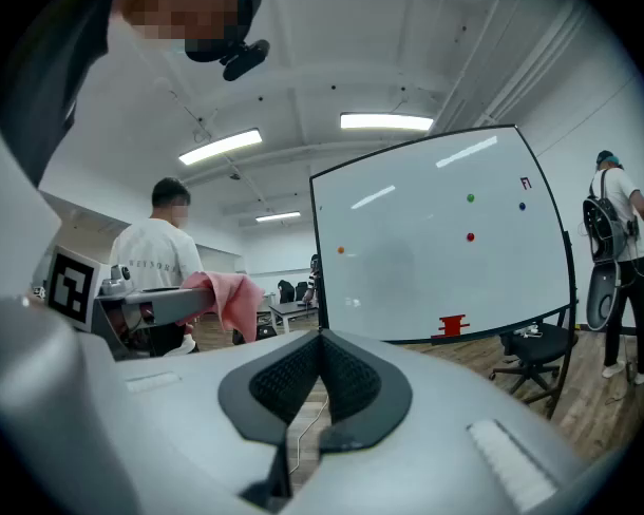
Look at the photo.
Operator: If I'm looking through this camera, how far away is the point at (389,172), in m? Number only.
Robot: 0.64
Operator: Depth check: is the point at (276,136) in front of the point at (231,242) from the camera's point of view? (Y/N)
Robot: Y
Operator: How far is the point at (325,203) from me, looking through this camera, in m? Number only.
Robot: 0.78
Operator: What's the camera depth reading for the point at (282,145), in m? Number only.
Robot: 2.50
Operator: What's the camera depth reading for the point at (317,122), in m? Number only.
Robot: 2.13
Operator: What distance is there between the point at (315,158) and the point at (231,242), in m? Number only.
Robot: 3.60
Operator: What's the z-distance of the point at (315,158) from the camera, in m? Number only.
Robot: 2.76
